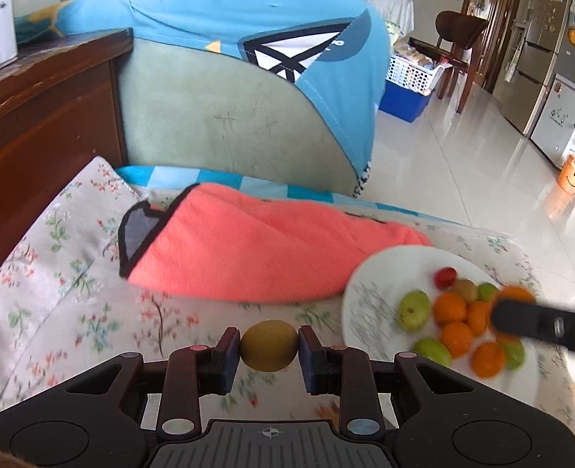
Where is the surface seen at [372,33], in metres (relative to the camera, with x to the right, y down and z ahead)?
(0.087, -0.204, 0.268)

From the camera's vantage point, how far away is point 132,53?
30.5 cm

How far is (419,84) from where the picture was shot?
1.406 metres

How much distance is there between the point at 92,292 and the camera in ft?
0.745

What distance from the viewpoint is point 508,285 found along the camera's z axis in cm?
30.7

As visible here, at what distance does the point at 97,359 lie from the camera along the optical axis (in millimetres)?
184

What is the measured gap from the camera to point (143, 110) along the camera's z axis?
354mm

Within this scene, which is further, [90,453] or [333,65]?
[333,65]

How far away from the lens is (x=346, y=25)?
26.2 centimetres

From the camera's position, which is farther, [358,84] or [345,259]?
[358,84]

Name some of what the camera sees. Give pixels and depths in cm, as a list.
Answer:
- yellow-green kiwi (269, 346): 12.4 cm
- wooden cabinet (13, 135): 18.1 cm
- folded coral towel (254, 249): 25.5 cm
- blue cushion (271, 50): 28.7 cm
- white plate (372, 287): 25.8 cm

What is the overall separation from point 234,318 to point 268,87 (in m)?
0.239

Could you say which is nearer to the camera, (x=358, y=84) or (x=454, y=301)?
(x=454, y=301)

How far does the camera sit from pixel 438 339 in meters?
0.233

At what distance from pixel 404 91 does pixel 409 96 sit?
0.040 meters

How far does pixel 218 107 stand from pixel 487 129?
238.2cm

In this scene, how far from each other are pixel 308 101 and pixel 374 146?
3.344 feet

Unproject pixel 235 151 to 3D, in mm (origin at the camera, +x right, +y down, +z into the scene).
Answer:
(-63, -102, 378)
